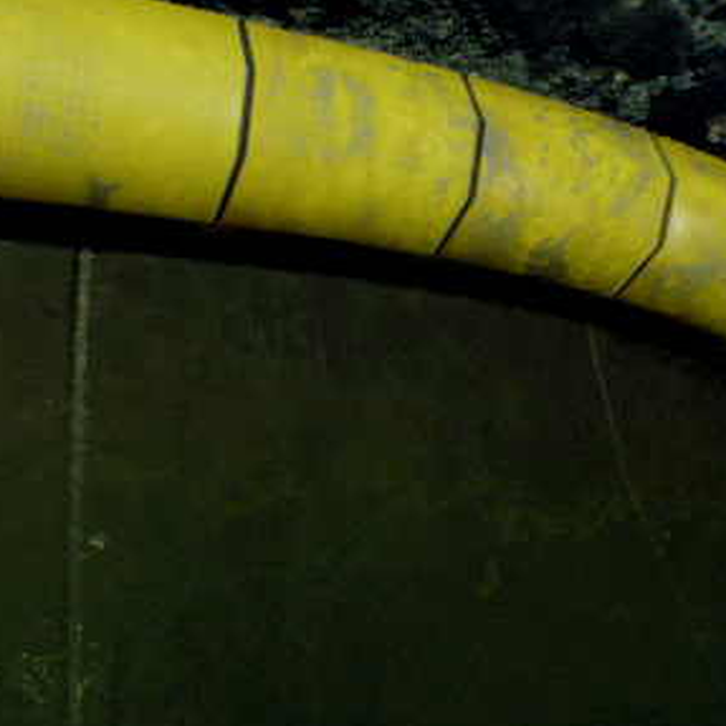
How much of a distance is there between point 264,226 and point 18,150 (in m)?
0.46

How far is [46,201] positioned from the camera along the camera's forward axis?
130cm

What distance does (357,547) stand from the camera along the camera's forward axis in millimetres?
1597

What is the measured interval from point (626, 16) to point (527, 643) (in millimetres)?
1424

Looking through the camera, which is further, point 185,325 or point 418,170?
point 185,325

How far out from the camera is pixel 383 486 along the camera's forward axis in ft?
5.56

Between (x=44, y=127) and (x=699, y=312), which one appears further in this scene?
(x=699, y=312)

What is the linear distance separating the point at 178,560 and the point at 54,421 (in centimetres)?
33

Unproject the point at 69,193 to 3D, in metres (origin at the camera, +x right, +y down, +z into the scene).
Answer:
(-0.50, -0.29, 1.29)

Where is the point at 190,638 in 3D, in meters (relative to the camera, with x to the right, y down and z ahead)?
(-0.29, 0.43, 1.37)

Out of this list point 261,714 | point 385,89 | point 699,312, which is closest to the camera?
point 261,714

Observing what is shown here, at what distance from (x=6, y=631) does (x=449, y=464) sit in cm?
93

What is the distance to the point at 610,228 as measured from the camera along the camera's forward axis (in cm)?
172

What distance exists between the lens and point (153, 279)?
1594 mm

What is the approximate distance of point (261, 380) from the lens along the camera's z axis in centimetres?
165

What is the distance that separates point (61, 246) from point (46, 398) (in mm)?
302

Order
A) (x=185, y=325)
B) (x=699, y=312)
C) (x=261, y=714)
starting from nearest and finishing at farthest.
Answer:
(x=261, y=714) < (x=185, y=325) < (x=699, y=312)

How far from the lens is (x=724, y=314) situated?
77.7 inches

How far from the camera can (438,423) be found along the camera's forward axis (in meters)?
1.82

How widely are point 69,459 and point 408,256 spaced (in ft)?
2.56

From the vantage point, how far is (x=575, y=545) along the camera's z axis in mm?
1840

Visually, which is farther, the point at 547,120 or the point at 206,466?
the point at 547,120

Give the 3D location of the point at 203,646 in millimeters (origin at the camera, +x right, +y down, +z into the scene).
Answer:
(-266, 446, 1372)
